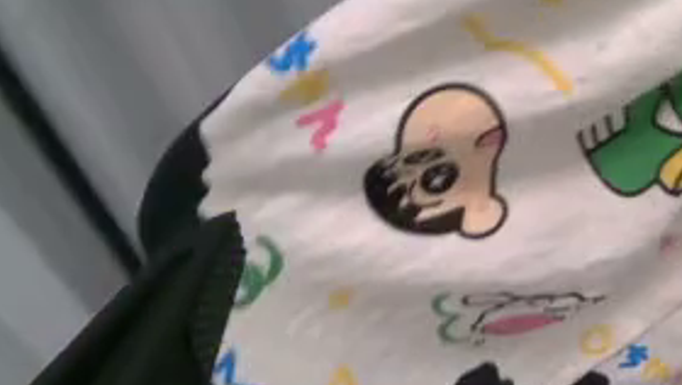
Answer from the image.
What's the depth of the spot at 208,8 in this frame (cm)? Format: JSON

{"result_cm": 113.1}

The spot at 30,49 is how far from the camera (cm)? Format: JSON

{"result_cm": 108.4}

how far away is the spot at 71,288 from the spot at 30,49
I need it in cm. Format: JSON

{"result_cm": 38.3}

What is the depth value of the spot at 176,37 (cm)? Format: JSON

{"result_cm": 114.6}

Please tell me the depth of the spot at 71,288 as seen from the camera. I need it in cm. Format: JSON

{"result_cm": 128.4}

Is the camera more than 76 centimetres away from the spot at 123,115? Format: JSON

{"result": true}

